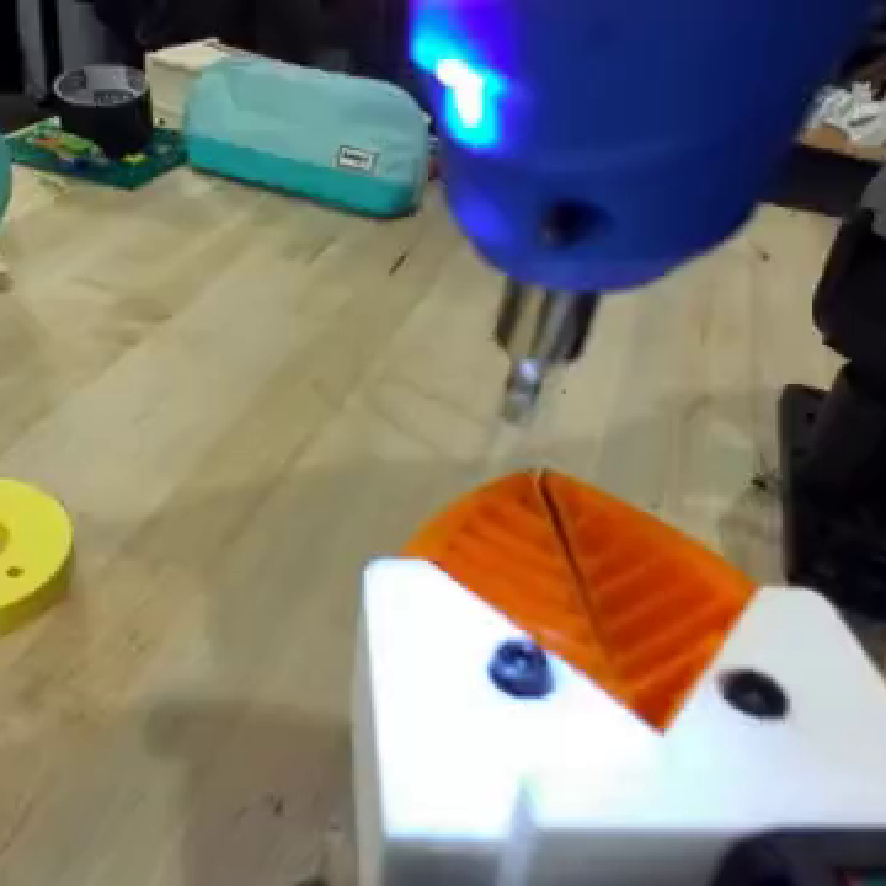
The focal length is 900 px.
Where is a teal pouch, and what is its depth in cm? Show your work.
Position in the image: (316, 134)
Edges: (293, 192), (323, 73)
Size in pixels = sqrt((323 - 293)**2 + (192 - 73)**2) = 123 px
Actual size ~ 10.1 cm
Depth = focal length * actual size / size in pixels = 900 * 10.1 / 123 = 73.9 cm
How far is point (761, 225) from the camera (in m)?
0.836
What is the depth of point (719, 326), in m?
0.650
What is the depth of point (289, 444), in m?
0.487
